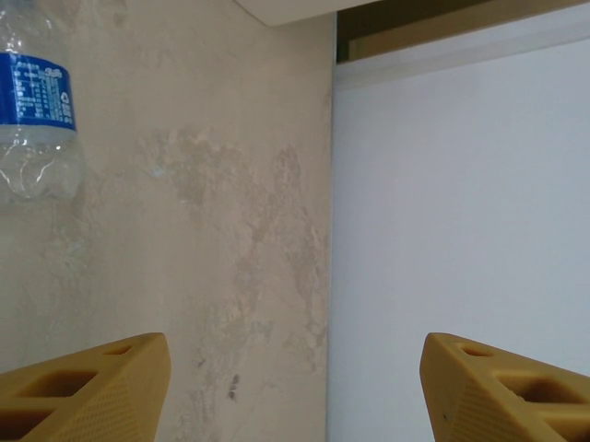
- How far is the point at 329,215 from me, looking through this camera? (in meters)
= 0.704
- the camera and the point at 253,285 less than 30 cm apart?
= nope
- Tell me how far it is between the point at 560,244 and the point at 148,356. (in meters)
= 0.696
